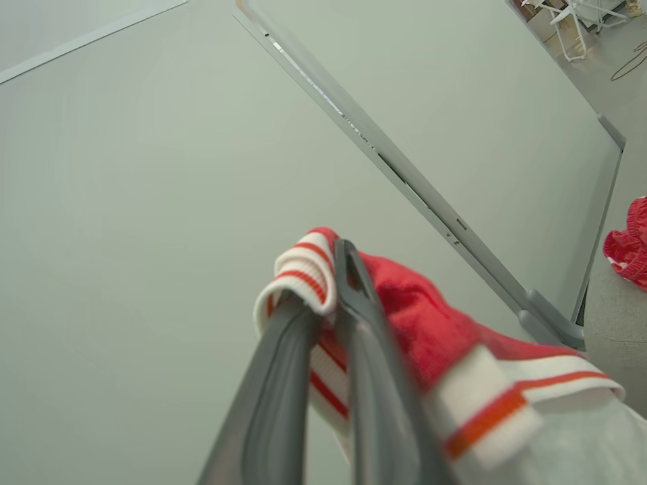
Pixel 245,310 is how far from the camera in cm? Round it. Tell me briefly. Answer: 51 cm.
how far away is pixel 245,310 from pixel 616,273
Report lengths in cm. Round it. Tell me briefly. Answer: Looks like 59 cm.
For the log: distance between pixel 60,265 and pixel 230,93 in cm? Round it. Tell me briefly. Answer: 40 cm or so.
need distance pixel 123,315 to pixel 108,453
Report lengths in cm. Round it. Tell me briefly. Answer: Looks like 17 cm.
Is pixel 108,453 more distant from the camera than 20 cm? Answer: Yes
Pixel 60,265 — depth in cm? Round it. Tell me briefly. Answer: 42 cm from the camera.
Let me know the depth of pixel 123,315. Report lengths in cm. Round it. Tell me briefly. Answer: 44 cm, roughly.
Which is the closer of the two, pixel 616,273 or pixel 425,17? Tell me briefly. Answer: It looks like pixel 616,273 is nearer.
